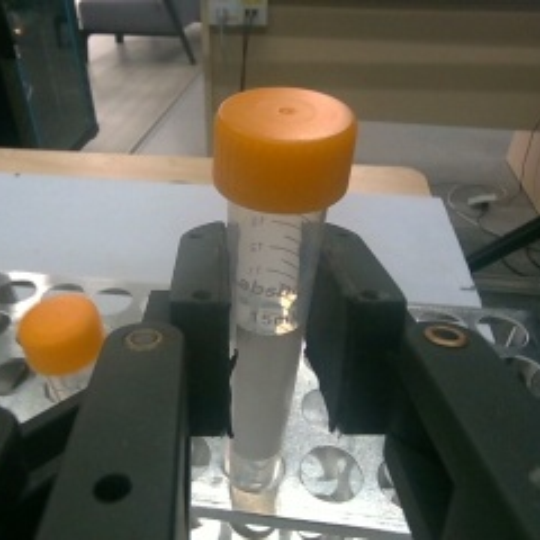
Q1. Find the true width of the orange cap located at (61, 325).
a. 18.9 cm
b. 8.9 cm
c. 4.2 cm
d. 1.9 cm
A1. d

